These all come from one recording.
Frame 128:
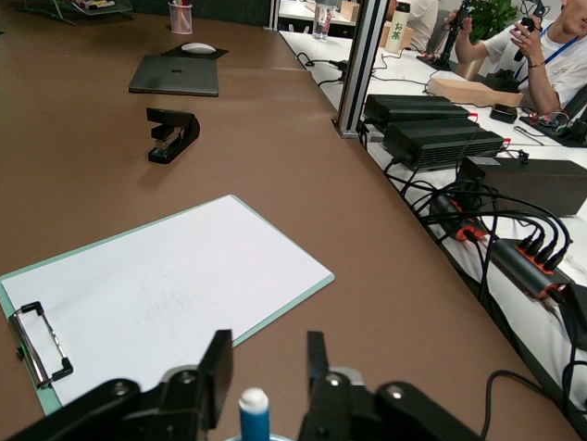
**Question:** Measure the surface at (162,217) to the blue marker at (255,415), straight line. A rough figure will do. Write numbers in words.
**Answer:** thirty-seven centimetres

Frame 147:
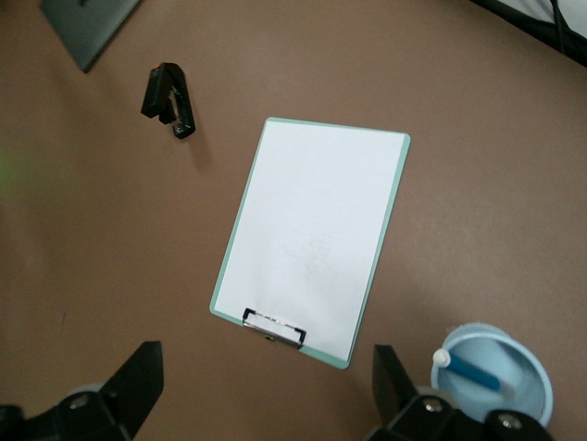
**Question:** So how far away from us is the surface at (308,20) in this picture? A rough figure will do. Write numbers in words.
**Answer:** fifty-six centimetres

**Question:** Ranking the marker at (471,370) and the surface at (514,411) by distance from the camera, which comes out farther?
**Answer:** the marker at (471,370)

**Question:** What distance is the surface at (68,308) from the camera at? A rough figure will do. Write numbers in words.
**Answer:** sixty-six centimetres

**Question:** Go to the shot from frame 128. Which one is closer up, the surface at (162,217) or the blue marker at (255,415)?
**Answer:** the blue marker at (255,415)

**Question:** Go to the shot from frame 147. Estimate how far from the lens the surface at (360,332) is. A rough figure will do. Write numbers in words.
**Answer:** forty-four centimetres

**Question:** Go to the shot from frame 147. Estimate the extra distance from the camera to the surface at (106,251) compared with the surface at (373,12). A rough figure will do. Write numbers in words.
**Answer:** thirteen centimetres

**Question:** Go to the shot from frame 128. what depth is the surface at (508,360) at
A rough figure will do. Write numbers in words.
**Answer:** thirty-eight centimetres

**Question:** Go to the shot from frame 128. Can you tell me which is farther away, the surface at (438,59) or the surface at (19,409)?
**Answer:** the surface at (438,59)

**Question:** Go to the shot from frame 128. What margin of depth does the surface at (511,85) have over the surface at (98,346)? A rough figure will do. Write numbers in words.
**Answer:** eighty-seven centimetres

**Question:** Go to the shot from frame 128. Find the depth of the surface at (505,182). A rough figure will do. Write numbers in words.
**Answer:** sixty centimetres

